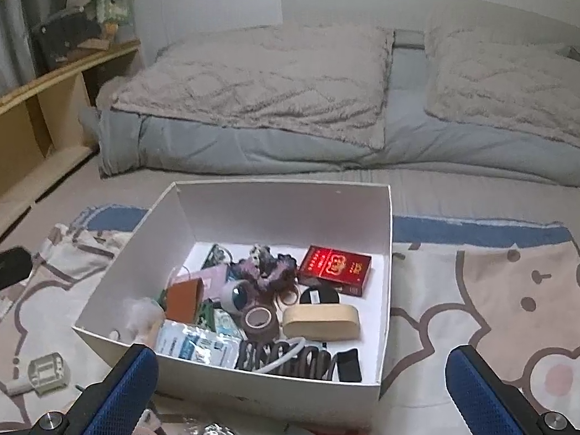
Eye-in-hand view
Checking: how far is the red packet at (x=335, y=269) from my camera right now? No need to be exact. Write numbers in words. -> forty-four centimetres
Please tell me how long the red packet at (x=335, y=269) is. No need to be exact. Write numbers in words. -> nine centimetres
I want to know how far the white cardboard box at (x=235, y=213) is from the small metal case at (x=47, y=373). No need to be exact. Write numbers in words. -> thirty-six centimetres
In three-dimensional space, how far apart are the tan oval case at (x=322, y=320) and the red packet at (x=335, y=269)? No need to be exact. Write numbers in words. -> ten centimetres
